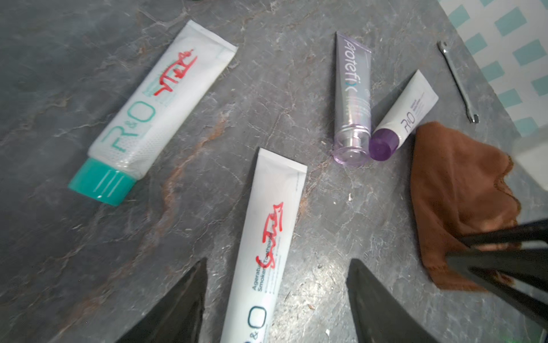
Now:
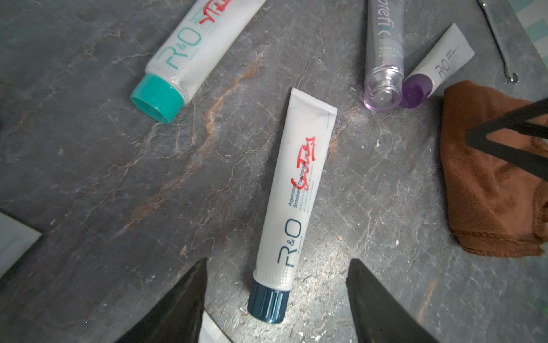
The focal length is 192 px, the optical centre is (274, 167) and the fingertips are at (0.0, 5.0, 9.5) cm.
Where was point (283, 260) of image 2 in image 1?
out of view
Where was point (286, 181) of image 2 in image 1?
[251, 260]
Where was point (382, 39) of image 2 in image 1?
[349, 97]
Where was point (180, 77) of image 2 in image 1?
[128, 160]
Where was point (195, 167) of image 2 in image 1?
[150, 248]
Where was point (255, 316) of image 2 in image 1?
out of view
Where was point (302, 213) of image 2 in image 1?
[268, 296]
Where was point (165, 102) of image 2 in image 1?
[111, 188]
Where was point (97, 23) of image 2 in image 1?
[38, 93]
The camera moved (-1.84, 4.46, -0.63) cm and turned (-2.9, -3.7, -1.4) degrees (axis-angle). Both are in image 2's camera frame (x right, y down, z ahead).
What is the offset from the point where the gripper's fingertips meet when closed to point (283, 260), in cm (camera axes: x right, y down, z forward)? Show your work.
Same point in image 1: out of view, so can't triangulate
Depth by eye ~ 12.9 cm
Right of the camera ~ 0.6 cm
Down from the camera ~ 5.9 cm
From the fingertips = (right, down, depth) - fingertips = (0.6, 5.9, 12.9) - (0.0, 5.0, 9.5) = (0.6, 0.9, 3.4) cm
Between the fingers? no
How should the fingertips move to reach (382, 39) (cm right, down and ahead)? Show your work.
Same point in image 1: (349, 97)
Lens distortion: small, but non-square pixels can throw off triangulation
Depth by eye ~ 19.3 cm
Right of the camera ~ 10.9 cm
Down from the camera ~ -12.0 cm
From the fingertips = (right, down, depth) - fingertips = (10.9, -12.0, 19.3) - (0.0, 5.0, 9.5) = (10.9, -17.0, 9.8) cm
Between the fingers? no
